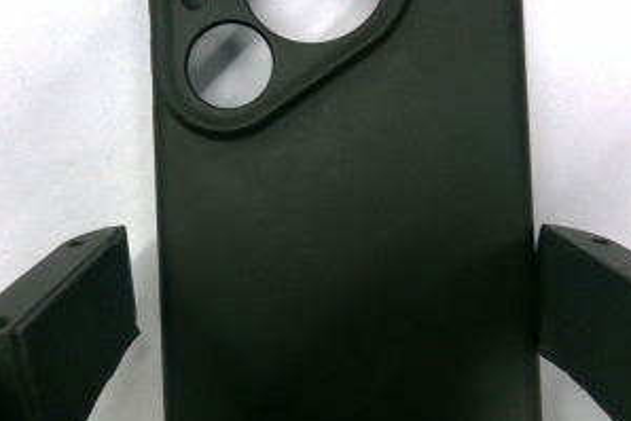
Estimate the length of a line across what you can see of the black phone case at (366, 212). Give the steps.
True size ~ 6.9 cm
Endpoints: (160, 219), (530, 207)
Size in pixels = sqrt((530 - 160)**2 + (219 - 207)**2) = 370 px
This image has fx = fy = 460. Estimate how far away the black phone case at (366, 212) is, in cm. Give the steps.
Distance = focal length * true size / size in pixels = 460 * 6.9 / 370 = 8.6 cm
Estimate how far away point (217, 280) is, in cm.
8.7
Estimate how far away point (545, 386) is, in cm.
9.9
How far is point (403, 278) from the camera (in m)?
0.084
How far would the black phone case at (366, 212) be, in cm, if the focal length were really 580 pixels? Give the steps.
Distance = focal length * true size / size in pixels = 580 * 6.9 / 370 = 10.8 cm
